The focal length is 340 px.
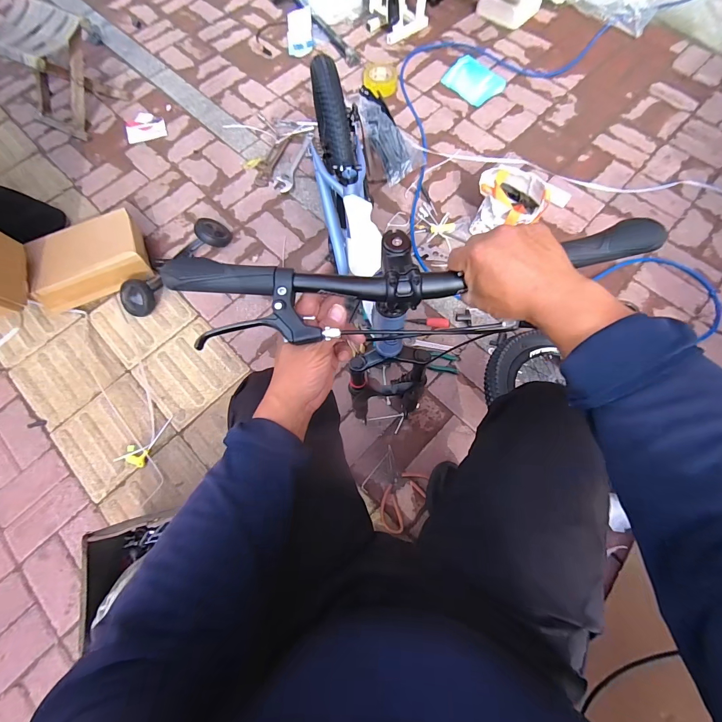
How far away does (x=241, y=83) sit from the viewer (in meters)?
1.44

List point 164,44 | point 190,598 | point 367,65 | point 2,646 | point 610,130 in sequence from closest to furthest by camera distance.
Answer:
point 190,598
point 2,646
point 610,130
point 367,65
point 164,44

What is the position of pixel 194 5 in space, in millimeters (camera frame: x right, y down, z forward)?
(-808, -1727, 1666)

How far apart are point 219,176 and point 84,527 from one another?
1174 millimetres

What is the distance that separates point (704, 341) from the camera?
960 millimetres

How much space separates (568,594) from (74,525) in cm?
106.4

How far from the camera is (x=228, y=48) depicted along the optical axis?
60.85 inches

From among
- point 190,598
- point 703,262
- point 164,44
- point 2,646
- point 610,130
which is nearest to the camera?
point 190,598

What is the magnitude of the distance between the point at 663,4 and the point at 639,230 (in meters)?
2.19

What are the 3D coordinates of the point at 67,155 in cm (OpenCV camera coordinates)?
(-113.9, -79.9, 133.2)

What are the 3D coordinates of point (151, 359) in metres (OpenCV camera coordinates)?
(-0.620, -0.003, 1.014)

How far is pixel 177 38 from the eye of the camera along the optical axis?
1593 mm

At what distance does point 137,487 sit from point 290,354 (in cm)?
77.5

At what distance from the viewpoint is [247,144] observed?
51.51 inches

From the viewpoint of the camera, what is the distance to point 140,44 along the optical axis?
1.58 m

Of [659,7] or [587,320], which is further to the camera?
[659,7]

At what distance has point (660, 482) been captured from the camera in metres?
0.25

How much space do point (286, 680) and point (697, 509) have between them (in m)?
0.35

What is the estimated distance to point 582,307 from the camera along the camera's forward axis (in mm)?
294

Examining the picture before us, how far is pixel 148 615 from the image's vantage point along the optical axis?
263 millimetres

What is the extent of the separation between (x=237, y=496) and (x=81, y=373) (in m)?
0.96

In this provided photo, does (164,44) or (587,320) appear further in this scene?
(164,44)

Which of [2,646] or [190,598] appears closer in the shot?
[190,598]
